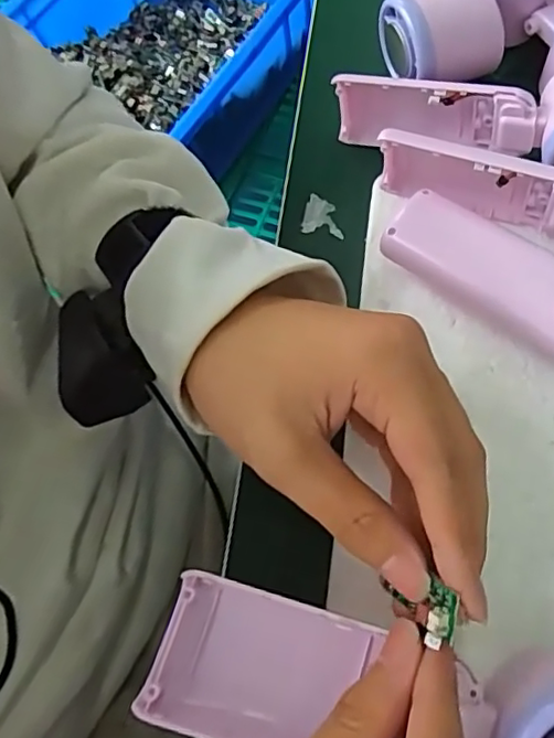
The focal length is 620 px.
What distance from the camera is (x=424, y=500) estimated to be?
0.207 metres

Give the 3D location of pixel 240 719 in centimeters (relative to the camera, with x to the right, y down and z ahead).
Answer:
(-0.6, 10.9, 23.6)

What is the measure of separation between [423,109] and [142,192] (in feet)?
0.468

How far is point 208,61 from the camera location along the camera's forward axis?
69.2 cm

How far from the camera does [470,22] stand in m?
0.297

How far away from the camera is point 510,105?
270mm

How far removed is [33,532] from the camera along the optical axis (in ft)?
1.156

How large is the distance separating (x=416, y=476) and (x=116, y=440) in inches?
9.39

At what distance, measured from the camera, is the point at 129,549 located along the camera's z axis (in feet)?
1.269

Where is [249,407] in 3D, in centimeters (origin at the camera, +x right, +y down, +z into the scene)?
(-0.5, 1.0, 22.5)

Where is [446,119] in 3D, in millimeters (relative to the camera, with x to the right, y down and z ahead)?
(90, -131, 293)

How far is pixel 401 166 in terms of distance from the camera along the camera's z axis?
0.960 feet

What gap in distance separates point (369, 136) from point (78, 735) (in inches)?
13.59

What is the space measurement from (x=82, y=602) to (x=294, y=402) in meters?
0.196

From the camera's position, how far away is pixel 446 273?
10.54 inches

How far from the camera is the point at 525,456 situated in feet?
0.864
